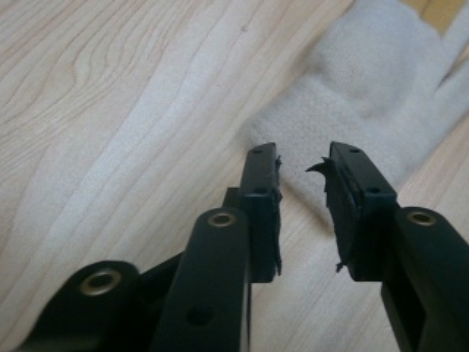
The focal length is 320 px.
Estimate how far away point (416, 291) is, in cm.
6.3
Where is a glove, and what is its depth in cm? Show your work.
Position in the image: (377, 99)
Endpoints: (322, 35), (439, 142)
Apparent span = √((439 - 322)² + (142 - 35)²) = 159 px
Physical span ≈ 9.3 cm
Depth = focal length × physical span / apparent span = 320 × 9.3 / 159 = 18.7 cm
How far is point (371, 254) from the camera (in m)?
0.08
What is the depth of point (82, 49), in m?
0.17
